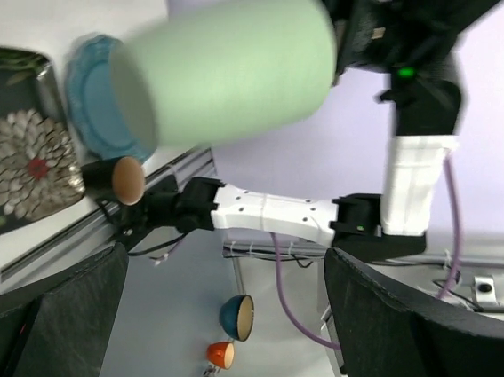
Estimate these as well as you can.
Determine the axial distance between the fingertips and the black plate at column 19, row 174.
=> 8.3 in
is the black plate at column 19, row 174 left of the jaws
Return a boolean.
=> true
